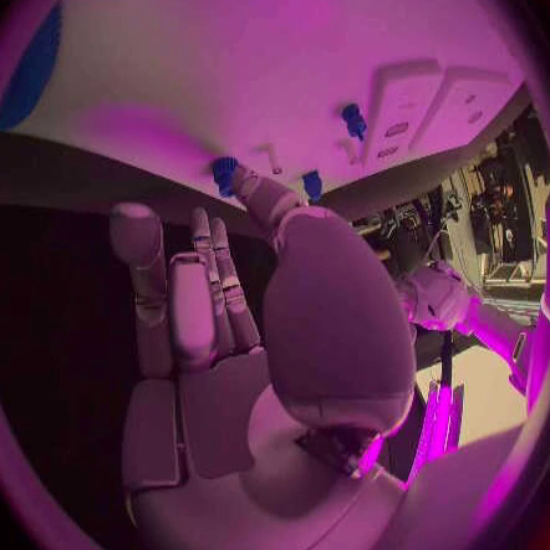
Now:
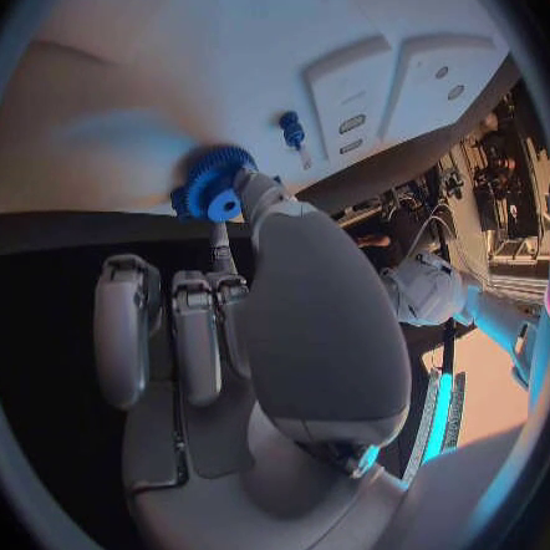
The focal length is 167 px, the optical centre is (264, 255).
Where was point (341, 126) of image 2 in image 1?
[389, 129]
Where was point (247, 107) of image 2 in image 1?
[327, 86]
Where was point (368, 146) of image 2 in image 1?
[399, 154]
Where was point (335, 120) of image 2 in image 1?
[386, 122]
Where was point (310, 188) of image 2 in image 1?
[336, 191]
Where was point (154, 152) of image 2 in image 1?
[224, 100]
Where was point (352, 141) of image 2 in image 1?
[390, 147]
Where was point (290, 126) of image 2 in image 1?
[352, 118]
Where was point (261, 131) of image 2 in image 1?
[325, 118]
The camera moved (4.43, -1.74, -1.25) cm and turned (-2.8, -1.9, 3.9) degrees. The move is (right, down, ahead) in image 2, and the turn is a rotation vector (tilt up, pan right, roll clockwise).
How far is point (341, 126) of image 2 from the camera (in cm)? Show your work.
Match in image 1: (389, 129)
Lens distortion: too large to triangulate
Depth ≈ 11.1 cm
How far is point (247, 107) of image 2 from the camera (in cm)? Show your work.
Match in image 1: (327, 86)
Lens distortion: too large to triangulate
Depth ≈ 8.3 cm
